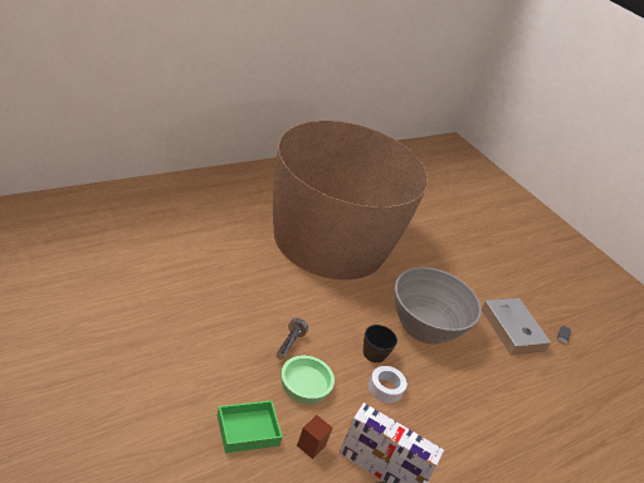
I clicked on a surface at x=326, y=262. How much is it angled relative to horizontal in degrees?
approx. 79 degrees

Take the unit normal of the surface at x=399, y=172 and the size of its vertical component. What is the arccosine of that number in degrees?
approx. 85 degrees

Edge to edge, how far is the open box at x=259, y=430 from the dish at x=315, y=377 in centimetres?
approx. 3 cm

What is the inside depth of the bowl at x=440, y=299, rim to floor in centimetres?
approx. 6 cm

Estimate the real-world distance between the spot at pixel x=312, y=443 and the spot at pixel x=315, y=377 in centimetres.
approx. 12 cm

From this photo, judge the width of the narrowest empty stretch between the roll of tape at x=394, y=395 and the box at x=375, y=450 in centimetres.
approx. 8 cm

